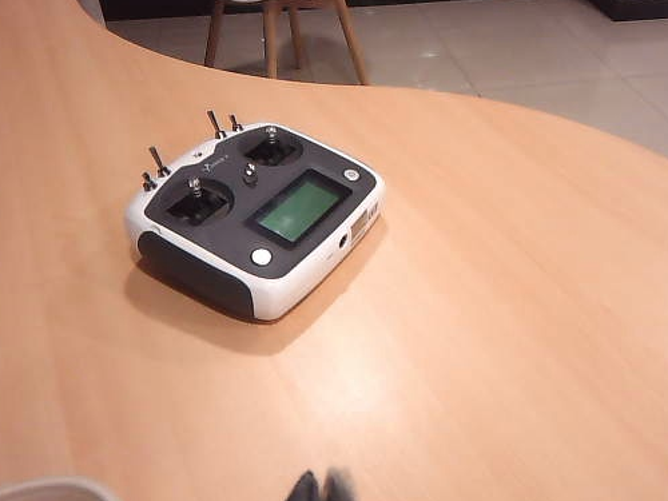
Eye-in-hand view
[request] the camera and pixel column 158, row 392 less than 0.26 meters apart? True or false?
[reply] false
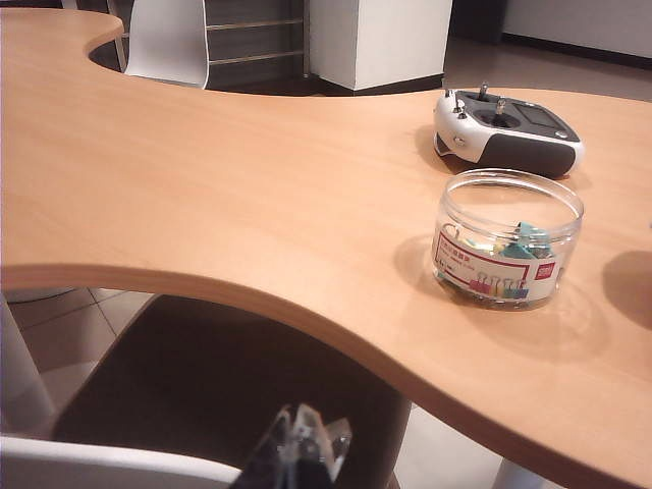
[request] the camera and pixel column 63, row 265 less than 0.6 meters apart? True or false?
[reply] true
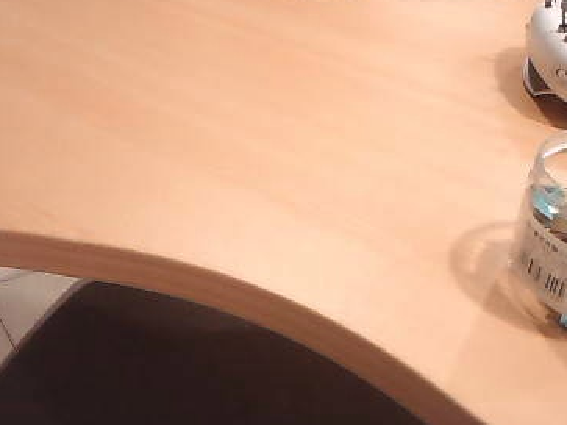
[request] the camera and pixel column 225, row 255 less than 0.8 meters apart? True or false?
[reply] true
